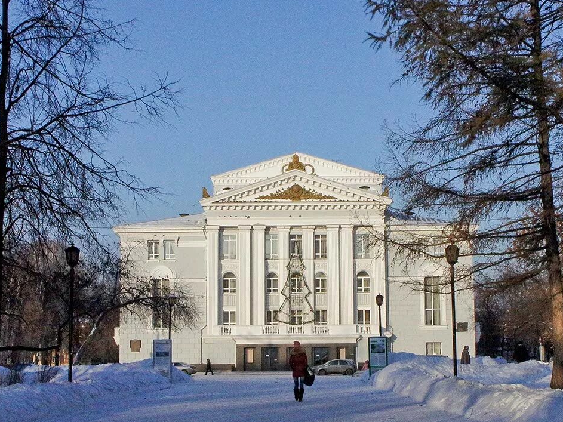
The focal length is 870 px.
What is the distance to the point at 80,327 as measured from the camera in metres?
77.5

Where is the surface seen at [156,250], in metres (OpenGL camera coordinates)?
(-10.85, -3.48, -75.86)

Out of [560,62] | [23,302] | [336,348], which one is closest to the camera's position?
[560,62]

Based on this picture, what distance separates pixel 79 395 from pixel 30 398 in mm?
3816

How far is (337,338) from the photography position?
71.7 meters

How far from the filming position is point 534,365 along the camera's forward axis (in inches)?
1734

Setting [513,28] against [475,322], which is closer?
[513,28]

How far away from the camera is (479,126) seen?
15.0 m

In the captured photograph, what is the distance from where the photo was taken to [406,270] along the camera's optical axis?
2002 centimetres

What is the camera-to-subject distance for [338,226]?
7304cm

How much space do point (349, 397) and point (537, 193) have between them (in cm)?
866

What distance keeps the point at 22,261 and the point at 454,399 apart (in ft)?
32.9

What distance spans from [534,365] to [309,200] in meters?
32.2

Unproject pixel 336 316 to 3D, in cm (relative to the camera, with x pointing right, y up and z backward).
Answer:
(461, -880, -7247)

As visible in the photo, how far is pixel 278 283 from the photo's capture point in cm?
7401

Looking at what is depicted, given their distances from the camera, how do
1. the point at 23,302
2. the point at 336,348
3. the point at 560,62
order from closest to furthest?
1. the point at 560,62
2. the point at 23,302
3. the point at 336,348

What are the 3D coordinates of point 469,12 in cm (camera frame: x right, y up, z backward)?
(341, 360, -1567)

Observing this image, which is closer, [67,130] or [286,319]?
[67,130]

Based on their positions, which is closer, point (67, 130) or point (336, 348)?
point (67, 130)

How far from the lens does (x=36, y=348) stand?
21.2m

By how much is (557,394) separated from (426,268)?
189ft

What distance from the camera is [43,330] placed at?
6685 centimetres

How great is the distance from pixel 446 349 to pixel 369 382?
39.8 meters
